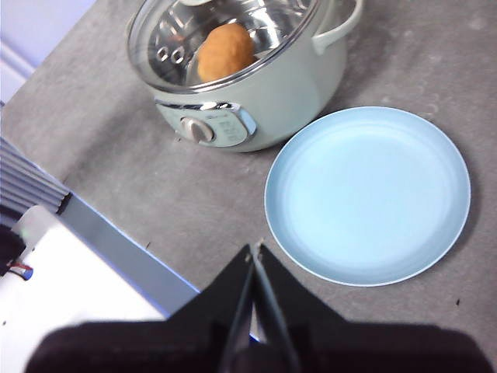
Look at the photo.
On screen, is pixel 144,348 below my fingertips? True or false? True.
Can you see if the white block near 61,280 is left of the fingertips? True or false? True.
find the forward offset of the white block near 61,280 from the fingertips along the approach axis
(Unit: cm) 28.4 centimeters in the pointing direction.
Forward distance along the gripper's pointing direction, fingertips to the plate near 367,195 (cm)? 22.7 centimeters forward.
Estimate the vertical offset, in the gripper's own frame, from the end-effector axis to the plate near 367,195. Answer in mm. Go 72 millimeters down.
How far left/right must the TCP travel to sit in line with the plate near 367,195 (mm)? 121 millimeters to the right, more or less.
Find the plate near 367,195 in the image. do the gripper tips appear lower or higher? The gripper tips are lower in the image.
